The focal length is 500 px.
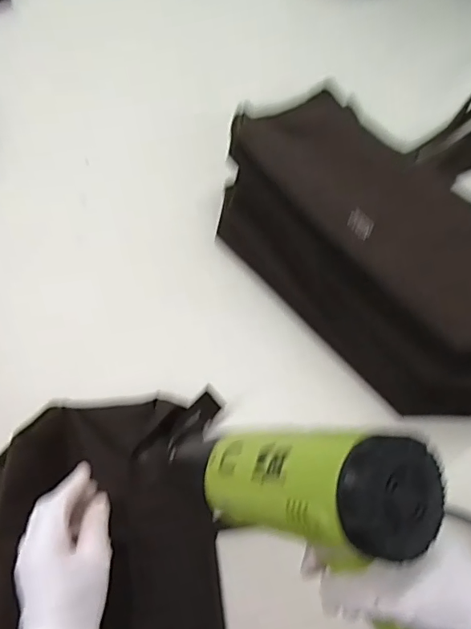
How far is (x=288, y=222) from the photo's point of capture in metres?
0.559

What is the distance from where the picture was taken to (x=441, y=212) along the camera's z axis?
64.2 centimetres

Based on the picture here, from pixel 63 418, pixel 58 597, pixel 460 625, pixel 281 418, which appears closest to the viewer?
pixel 460 625

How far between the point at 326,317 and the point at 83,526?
326 mm

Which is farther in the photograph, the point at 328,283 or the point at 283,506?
the point at 328,283

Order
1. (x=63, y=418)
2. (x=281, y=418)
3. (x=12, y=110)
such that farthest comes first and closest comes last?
1. (x=12, y=110)
2. (x=281, y=418)
3. (x=63, y=418)

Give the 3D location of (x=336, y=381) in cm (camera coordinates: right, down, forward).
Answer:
(11.4, 7.8, 55.3)

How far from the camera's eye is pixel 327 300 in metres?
0.545

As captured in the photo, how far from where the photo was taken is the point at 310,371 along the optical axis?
56.6 centimetres

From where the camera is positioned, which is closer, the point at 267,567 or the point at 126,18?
the point at 267,567

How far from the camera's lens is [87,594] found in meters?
0.366

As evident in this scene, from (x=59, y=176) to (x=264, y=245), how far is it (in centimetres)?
32.4

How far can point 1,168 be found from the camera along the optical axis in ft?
2.427

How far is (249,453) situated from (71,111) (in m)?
0.622

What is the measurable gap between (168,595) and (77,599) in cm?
10.3

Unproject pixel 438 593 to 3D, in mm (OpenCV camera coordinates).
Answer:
(120, 163, 262)

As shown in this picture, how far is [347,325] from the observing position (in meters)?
0.531

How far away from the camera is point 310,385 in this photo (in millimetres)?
561

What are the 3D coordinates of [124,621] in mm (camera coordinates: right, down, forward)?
(-101, 278, 412)

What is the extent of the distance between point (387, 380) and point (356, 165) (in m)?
0.317

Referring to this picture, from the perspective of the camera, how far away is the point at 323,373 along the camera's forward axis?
561mm

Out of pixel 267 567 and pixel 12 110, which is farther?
pixel 12 110

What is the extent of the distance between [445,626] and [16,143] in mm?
759
